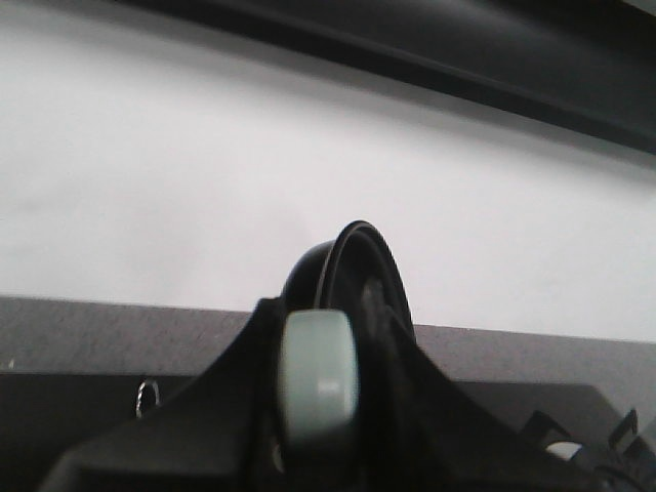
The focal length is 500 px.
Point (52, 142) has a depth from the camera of 17in.
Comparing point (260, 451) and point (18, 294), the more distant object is point (18, 294).
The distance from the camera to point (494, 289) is 27in.
